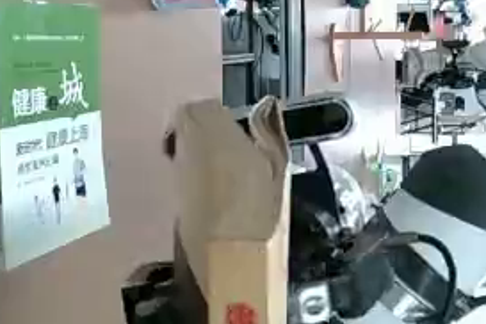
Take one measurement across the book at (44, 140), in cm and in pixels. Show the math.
Real size ≈ 23.6 cm
Edge pixels: (37, 1), (50, 250)
Size in the image = √((50 − 37)² + (250 − 1)²) = 249 px
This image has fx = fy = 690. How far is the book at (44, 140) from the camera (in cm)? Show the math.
Distance from the camera = focal length × real size / size in the image = 690 × 23.6 / 249 = 65.4 cm
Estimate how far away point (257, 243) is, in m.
0.117
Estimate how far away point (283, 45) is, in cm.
185.7
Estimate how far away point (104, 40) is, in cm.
84.3
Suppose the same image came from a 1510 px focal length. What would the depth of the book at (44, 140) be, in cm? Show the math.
Distance from the camera = focal length × real size / size in the image = 1510 × 23.6 / 249 = 143.1 cm
